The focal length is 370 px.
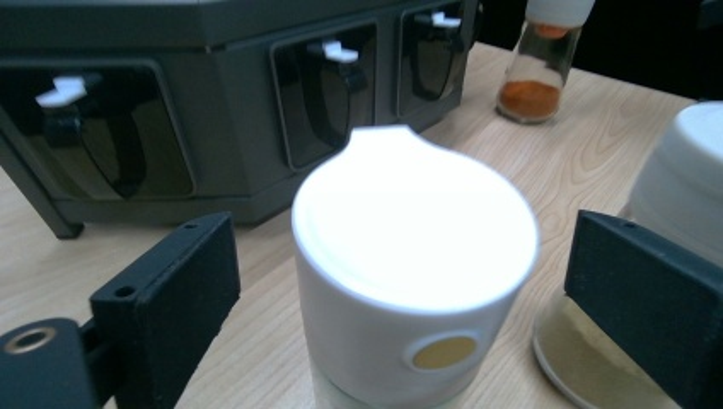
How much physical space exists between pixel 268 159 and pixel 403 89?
13.8 centimetres

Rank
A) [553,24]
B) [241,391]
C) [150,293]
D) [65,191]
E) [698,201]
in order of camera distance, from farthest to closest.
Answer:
[553,24] > [65,191] > [241,391] > [698,201] > [150,293]

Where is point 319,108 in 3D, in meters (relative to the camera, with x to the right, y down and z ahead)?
(-0.029, -0.068, 0.259)

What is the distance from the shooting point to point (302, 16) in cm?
22.0

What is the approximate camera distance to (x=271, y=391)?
190 millimetres

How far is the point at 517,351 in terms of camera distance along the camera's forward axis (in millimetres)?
214

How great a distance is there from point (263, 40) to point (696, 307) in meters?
0.214

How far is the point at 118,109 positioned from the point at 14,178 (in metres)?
0.094

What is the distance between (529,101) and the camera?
405 mm

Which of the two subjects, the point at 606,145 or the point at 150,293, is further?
the point at 606,145

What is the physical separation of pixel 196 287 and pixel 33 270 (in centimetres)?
24.7

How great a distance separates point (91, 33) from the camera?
184 mm

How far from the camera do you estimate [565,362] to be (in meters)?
0.179

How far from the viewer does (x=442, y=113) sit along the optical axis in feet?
1.296

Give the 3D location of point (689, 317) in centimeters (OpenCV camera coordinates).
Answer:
(6.0, 2.1, 6.8)

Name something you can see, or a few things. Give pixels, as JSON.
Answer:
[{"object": "jar", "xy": [415, 205]}]

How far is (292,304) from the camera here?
23.2 centimetres

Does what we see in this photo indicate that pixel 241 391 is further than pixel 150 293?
Yes
